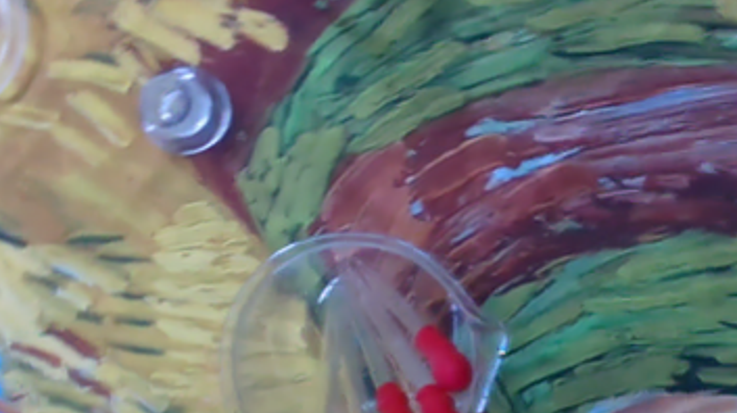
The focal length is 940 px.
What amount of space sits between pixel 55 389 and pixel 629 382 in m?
0.249

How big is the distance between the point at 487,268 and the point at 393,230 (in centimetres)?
4.4

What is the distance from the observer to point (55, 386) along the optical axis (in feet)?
1.389

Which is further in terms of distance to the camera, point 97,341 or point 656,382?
point 97,341

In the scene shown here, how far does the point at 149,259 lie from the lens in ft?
1.377

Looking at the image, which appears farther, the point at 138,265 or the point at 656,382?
the point at 138,265

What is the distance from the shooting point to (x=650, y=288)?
396 mm

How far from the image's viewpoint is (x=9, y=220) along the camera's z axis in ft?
1.399

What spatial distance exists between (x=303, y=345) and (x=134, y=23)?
157 millimetres

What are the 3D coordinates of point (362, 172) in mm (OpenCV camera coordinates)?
(-3, -15, 411)

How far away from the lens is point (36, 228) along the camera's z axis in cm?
42.5

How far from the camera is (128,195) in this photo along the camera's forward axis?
0.421 metres

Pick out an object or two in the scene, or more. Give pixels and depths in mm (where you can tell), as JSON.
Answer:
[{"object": "small vial", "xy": [186, 111], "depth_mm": 416}, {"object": "clear glass beaker", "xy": [278, 341]}]

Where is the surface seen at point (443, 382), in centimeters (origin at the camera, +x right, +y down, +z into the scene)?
(2.5, 5.8, 30.8)

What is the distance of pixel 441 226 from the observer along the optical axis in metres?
0.407

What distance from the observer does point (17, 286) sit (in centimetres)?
42.6

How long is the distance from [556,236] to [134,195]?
7.23 inches
